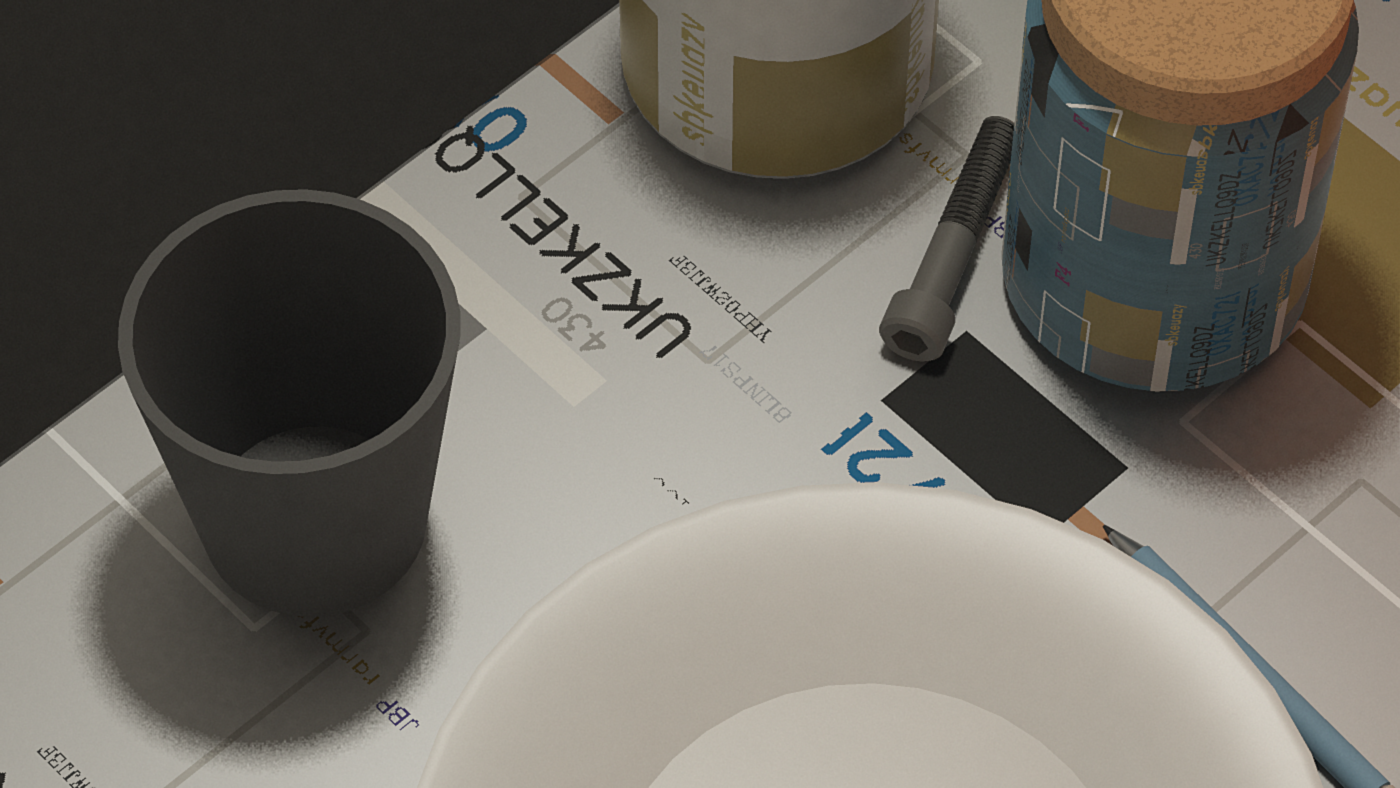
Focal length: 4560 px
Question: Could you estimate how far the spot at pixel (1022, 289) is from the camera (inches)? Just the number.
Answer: 40.3

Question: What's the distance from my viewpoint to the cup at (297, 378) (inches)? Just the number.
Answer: 39.6

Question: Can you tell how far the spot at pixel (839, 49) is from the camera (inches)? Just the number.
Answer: 40.1

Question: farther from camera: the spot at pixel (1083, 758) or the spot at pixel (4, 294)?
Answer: spot at pixel (4, 294)

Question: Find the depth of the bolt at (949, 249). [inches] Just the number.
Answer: 40.8

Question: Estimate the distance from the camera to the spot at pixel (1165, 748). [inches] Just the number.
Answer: 38.1

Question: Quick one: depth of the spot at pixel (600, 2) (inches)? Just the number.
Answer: 67.1

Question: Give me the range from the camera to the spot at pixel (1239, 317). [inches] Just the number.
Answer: 39.5

